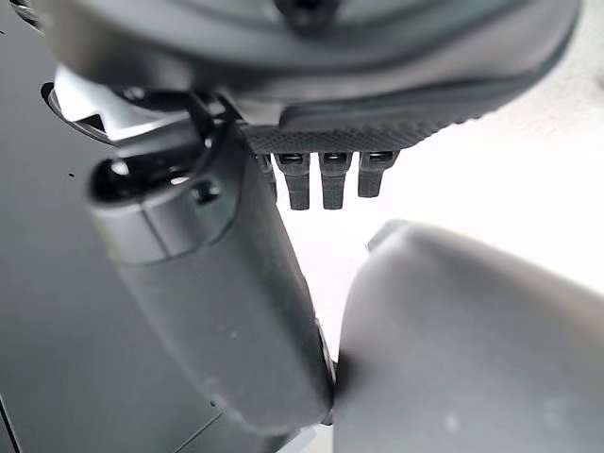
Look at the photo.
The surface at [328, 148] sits 3.8 in from the camera.
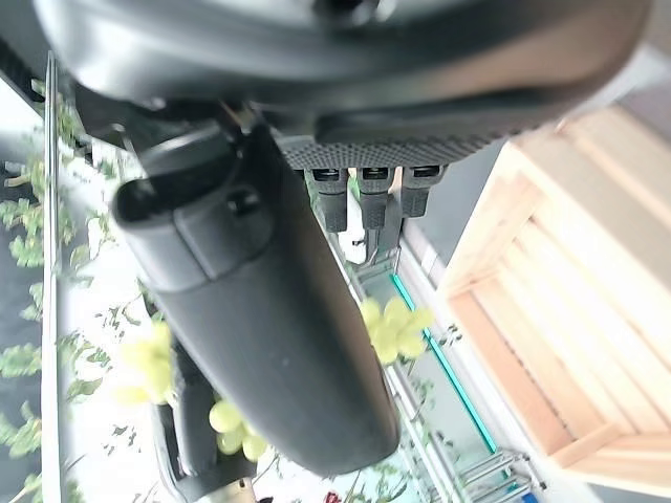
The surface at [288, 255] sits 2.4 in from the camera.
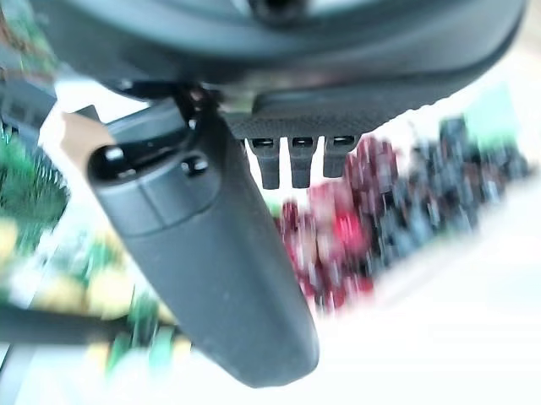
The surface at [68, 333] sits 7.3 in from the camera.
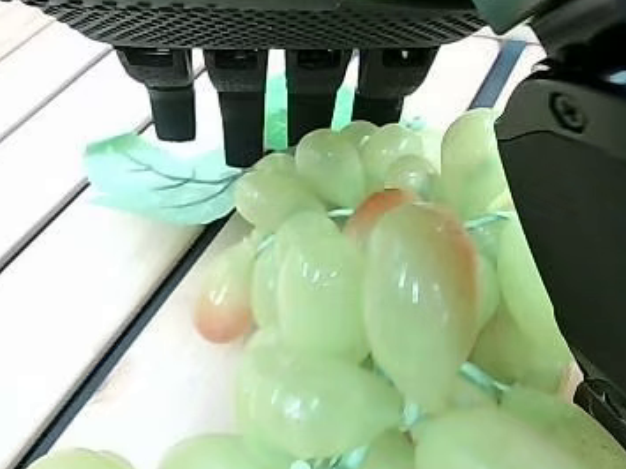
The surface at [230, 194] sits 7.6 in from the camera.
